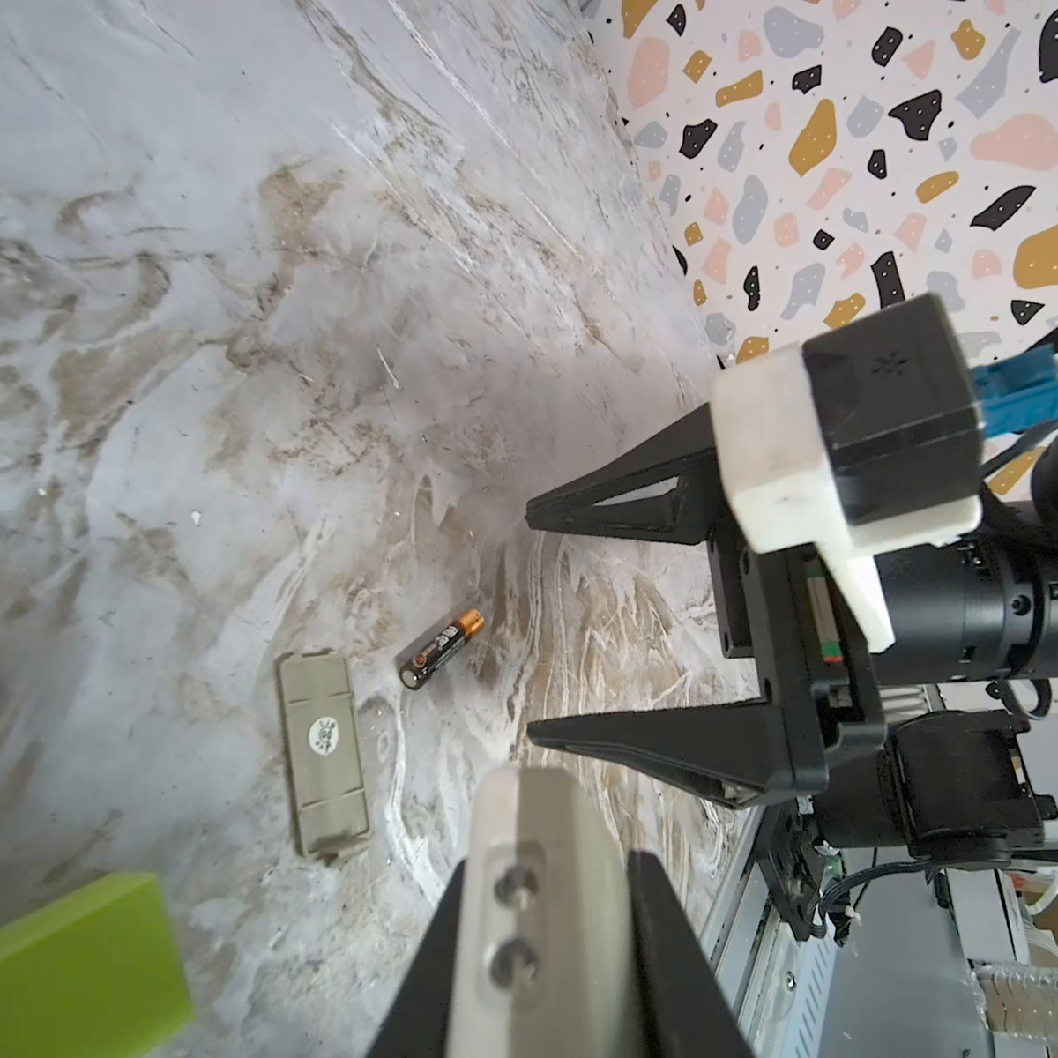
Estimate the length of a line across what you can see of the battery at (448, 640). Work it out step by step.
Actual size ≈ 4.3 cm
Edges: (404, 683), (479, 611)
Size in the image = √((479 − 404)² + (683 − 611)²) = 104 px
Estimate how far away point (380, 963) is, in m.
0.185
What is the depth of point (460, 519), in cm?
27.0
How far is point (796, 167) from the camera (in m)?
0.634
